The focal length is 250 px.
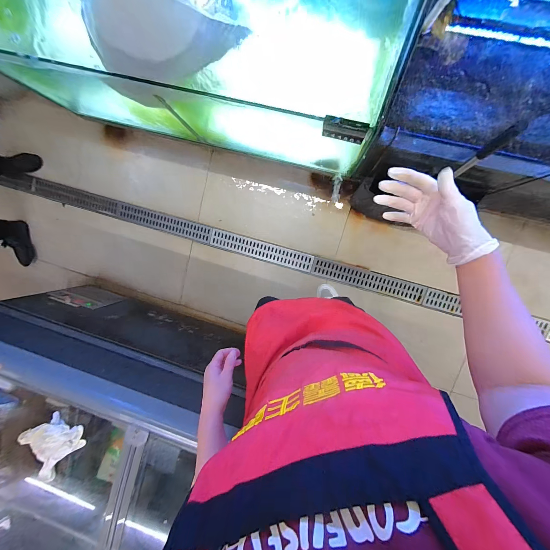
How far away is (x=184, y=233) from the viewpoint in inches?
55.41

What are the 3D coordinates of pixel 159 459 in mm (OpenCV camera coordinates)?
(-315, 505, 680)

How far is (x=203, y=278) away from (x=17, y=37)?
1115 mm

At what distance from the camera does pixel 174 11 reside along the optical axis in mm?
562

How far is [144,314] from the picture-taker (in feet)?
4.194

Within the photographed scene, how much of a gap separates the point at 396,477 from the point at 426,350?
1.191 metres

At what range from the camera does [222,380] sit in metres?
0.494

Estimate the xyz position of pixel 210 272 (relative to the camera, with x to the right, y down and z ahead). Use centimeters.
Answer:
(-38.9, -1.2, 149.2)

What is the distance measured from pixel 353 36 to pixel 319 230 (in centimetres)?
76.9

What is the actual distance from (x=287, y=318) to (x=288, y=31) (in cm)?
78.3

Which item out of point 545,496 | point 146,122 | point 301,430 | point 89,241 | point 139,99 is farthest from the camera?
point 89,241

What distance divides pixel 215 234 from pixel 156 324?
563 mm

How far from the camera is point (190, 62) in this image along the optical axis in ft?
2.239

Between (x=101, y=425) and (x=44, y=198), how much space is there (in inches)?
49.22

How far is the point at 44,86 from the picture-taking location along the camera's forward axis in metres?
0.981

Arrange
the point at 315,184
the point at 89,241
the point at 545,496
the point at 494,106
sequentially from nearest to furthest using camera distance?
the point at 545,496
the point at 494,106
the point at 315,184
the point at 89,241

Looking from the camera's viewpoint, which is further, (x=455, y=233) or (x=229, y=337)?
(x=229, y=337)

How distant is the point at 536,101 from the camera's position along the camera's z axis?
68.2 centimetres

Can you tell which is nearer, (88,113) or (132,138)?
(88,113)

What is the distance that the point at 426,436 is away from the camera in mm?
199

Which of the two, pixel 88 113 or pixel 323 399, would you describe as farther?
pixel 88 113

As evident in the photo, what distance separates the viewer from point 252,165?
4.396ft

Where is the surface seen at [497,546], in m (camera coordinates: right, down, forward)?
(0.120, 0.146, 0.133)
